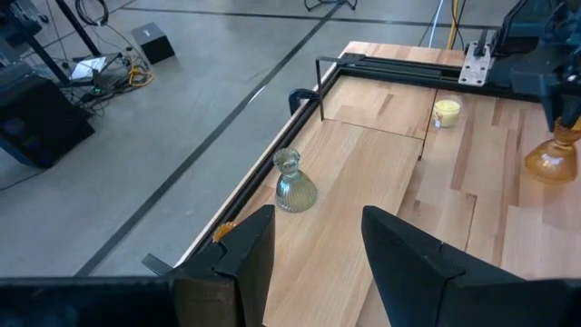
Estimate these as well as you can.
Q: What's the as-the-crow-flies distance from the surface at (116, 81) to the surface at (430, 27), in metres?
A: 2.899 metres
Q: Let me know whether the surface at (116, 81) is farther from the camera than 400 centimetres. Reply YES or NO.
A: NO
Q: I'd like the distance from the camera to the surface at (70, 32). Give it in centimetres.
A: 353.8 centimetres
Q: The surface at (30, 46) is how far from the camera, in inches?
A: 104.4 inches
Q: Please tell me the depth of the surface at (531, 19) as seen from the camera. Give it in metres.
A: 0.503 metres
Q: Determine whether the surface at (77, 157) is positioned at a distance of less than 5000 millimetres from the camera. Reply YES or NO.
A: YES
